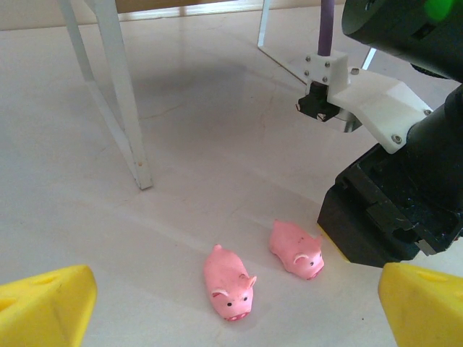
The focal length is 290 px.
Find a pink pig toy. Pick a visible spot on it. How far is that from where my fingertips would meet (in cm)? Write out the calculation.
Where the fingertips would meet: pixel (236, 278), depth ≈ 9.4 cm
Pink pig toy: pixel (228, 282), depth ≈ 19.0 cm
Ahead = object depth − fingertip depth = 19.0 − 9.4 = 9.6 cm
Right of the fingertips ≈ -0.3 cm
Down from the fingertips ≈ 3.8 cm
Distance = √(ahead² + right² + down²) = √(9.6² + (-0.3)² + 3.8²) = 10.3 cm
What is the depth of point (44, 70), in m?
0.386
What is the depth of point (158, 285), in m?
0.209
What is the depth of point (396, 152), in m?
0.160
